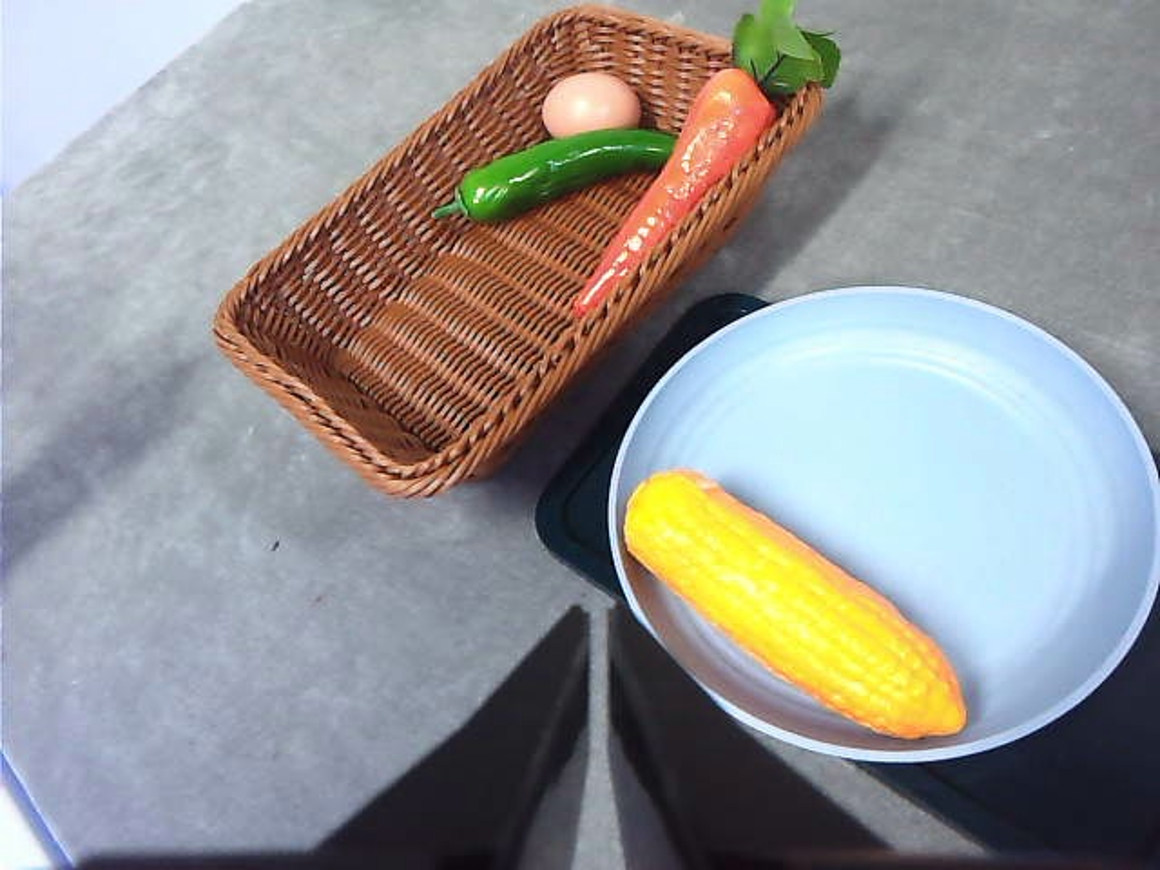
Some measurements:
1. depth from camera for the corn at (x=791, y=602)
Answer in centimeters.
27.9 centimeters
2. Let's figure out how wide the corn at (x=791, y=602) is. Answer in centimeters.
4.4 centimeters
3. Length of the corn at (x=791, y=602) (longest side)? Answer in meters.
0.135 meters
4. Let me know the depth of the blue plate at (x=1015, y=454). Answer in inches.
12.9 inches
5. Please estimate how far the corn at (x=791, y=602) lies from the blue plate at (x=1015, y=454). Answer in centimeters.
12.2 centimeters
